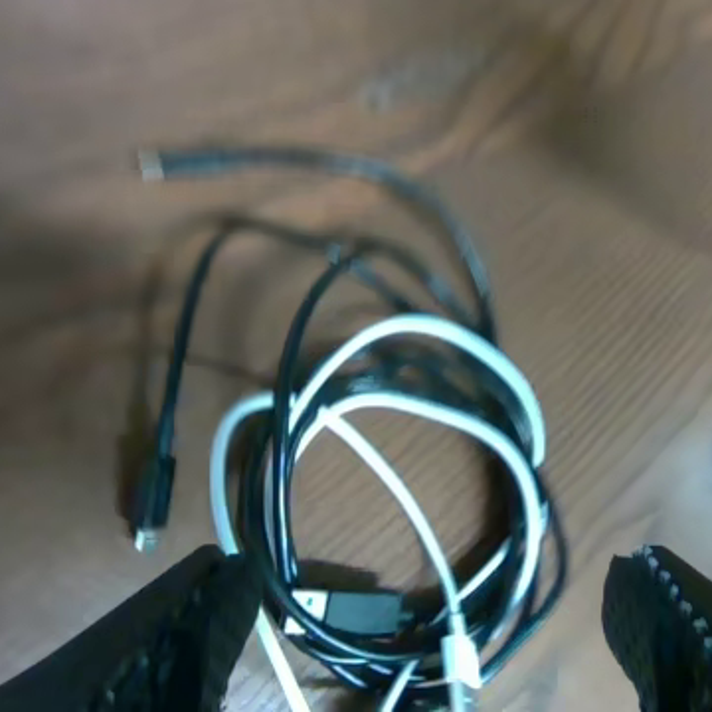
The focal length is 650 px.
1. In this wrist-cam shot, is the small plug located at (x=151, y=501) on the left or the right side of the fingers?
left
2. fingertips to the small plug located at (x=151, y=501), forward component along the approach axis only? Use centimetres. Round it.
8 cm
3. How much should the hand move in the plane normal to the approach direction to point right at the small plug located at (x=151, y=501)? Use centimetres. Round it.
8 cm to the left, then 5 cm down
